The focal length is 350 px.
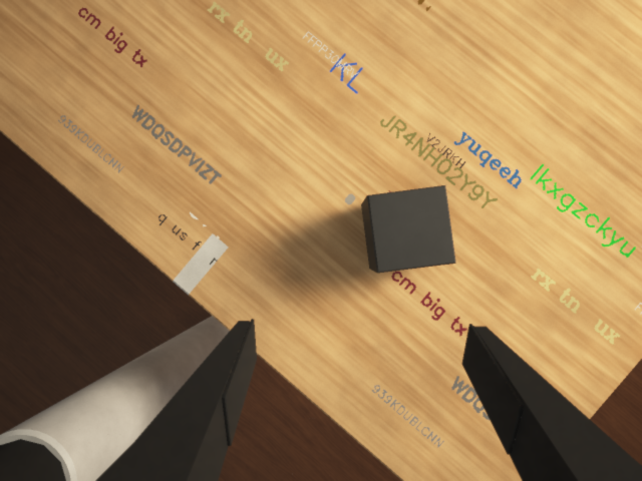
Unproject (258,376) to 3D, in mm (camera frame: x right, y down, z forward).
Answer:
(-203, 439, 1145)

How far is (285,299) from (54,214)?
1232mm

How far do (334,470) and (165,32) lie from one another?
1.243m

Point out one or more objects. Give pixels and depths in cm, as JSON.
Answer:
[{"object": "cube", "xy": [408, 229], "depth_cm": 24.6}]

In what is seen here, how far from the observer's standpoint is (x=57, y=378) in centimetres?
116.8

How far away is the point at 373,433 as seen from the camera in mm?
298

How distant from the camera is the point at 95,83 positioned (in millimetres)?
313

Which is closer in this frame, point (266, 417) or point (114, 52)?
point (114, 52)

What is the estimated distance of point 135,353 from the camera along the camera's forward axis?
3.807 ft

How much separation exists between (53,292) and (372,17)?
4.341 ft

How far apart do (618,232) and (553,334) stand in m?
0.100

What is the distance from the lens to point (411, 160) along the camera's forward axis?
0.990ft

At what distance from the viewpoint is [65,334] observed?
1.170 meters

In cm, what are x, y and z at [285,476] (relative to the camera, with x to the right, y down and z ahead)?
(-11.4, 75.7, 113.6)

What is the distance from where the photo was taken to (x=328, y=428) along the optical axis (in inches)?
44.65

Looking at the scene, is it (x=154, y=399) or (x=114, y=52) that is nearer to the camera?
(x=114, y=52)

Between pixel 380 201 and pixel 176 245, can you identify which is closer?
pixel 380 201

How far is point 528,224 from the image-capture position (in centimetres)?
29.7
